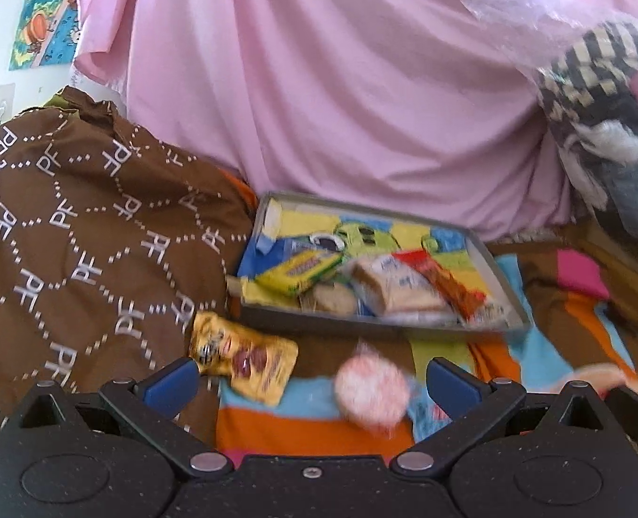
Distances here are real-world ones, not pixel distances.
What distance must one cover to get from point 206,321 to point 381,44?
502 millimetres

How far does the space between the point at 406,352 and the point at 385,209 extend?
0.27 metres

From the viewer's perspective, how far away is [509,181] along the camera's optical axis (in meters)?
0.60

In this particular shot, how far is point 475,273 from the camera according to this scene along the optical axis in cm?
51.6

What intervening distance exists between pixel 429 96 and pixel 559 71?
9.25 inches

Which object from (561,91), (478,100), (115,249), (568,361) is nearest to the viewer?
(115,249)

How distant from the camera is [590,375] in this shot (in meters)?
0.31

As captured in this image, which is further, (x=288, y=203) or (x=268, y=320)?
(x=288, y=203)

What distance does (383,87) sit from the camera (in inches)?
20.64

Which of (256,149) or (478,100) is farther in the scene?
(478,100)

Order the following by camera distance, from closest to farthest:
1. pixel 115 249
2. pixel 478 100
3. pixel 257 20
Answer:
pixel 115 249 → pixel 257 20 → pixel 478 100

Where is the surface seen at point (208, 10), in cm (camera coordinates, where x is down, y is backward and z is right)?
(-37.8, -41.5, -16.3)

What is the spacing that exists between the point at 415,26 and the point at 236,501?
0.64 m

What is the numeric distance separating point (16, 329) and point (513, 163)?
30.66 inches

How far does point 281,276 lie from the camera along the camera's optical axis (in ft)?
1.24

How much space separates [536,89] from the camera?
1.474 ft

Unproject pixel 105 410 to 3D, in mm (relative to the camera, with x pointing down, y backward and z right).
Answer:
(40, -76, -57)

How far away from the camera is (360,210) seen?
56.1 centimetres

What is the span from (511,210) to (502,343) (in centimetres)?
32.0

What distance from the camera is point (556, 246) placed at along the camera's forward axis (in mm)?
499

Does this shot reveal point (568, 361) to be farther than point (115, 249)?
Yes

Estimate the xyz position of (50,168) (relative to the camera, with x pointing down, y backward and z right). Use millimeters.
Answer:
(-99, -283, -280)

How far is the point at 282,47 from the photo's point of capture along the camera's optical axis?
0.48 meters
